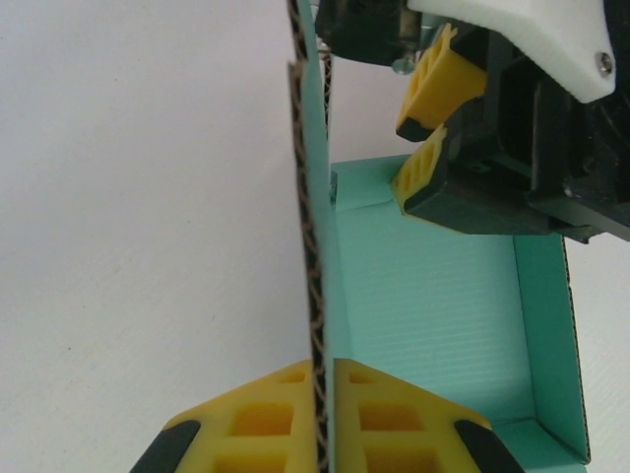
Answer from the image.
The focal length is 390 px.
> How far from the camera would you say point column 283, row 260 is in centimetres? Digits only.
22.2
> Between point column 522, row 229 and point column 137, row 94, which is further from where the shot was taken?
point column 137, row 94
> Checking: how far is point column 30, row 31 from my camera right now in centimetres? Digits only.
22.1
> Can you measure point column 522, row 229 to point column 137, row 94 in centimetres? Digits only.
21.3
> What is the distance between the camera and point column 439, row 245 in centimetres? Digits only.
21.1
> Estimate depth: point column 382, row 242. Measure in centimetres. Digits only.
21.1
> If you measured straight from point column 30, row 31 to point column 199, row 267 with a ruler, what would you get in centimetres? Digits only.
16.8
